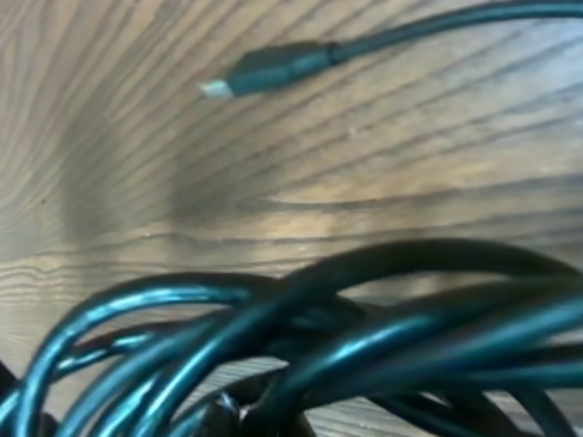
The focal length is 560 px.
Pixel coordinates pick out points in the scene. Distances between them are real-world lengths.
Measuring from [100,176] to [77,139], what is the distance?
2.5 centimetres

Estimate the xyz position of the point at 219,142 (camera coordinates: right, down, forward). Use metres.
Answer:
(-0.027, -0.028, 0.204)

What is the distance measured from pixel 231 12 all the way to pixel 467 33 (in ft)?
0.27

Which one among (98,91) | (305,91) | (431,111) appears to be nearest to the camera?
(431,111)

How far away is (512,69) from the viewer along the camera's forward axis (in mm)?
126

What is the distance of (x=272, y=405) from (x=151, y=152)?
0.579ft

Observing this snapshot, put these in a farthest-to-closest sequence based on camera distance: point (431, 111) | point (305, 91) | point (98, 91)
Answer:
point (98, 91) → point (305, 91) → point (431, 111)

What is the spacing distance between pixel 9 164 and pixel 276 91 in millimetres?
259

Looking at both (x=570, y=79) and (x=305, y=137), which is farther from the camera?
(x=305, y=137)

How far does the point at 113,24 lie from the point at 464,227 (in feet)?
0.55

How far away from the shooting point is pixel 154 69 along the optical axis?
8.58 inches

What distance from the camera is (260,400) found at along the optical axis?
0.263 ft

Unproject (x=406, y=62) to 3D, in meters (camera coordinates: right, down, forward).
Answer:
(0.029, -0.040, 0.143)

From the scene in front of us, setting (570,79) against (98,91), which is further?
(98,91)

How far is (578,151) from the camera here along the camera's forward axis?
4.79 inches

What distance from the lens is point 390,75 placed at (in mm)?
148

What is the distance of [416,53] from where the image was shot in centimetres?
14.1

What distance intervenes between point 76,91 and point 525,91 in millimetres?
215

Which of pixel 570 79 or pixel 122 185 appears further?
pixel 122 185

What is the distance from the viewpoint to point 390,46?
145mm

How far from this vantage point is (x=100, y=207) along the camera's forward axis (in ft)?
0.94

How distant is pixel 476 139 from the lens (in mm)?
137

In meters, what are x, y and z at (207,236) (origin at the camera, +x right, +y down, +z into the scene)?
(-0.034, 0.007, 0.226)
